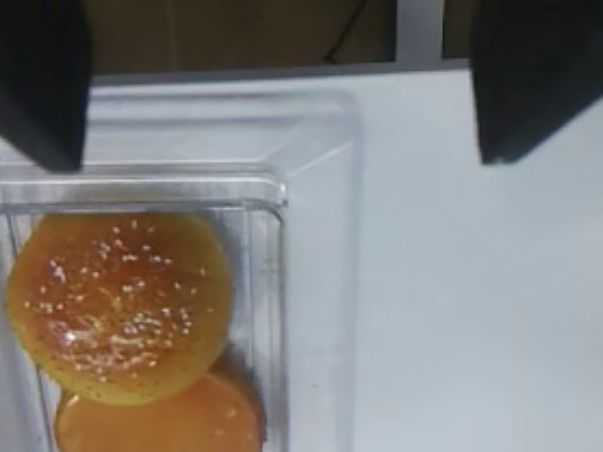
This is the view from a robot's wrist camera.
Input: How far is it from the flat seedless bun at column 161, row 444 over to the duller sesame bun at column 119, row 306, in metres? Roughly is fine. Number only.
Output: 0.10
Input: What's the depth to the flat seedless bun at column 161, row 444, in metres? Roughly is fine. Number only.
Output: 0.37
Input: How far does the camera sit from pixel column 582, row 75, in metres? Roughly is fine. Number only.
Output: 0.09
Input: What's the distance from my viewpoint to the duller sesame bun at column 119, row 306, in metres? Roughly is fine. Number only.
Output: 0.30
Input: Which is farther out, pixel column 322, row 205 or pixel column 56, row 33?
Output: pixel column 322, row 205
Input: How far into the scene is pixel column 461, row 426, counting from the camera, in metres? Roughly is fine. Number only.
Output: 0.41
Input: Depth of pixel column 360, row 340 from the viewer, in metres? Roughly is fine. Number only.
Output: 0.38
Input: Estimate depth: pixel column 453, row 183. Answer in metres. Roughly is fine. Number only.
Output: 0.35
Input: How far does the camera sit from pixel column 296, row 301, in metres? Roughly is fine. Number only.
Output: 0.37
